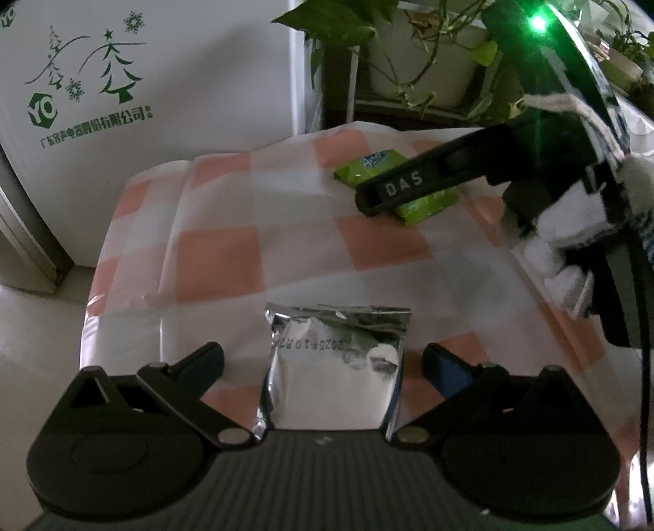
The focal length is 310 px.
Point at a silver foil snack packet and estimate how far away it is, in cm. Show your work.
Pixel: (334, 373)
Edges: (268, 370), (401, 375)
Size in pixels = √((401 − 268)² + (375 − 370)²) = 133 px
Physical size ≈ 5.5 cm
Distance = focal length × physical size ÷ size in pixels = 310 × 5.5 ÷ 133 = 12.8 cm
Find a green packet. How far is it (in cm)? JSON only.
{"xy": [364, 168], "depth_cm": 22.8}
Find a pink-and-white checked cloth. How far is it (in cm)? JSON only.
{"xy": [209, 238], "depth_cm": 19.1}
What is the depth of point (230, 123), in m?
0.256
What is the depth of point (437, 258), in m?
0.188
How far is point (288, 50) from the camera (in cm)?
20.0
